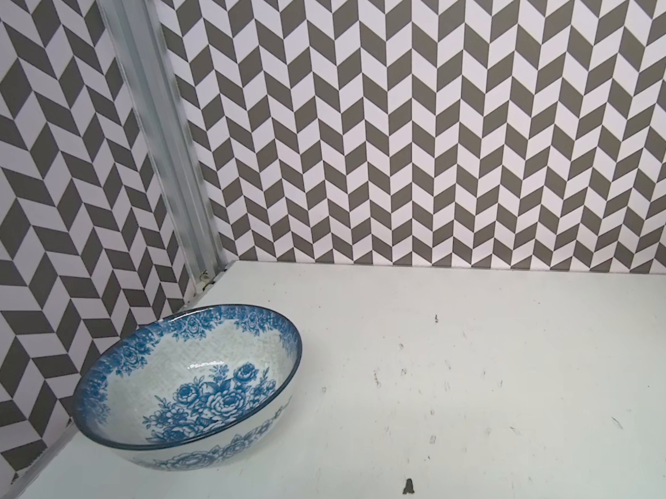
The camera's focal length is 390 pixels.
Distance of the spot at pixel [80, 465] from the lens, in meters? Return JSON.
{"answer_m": 0.29}
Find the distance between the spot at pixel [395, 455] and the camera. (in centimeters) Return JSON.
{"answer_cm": 25}
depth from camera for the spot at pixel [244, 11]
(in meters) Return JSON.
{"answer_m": 0.45}
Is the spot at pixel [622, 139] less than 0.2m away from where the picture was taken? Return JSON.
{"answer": false}
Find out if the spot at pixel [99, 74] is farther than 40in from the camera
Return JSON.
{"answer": false}
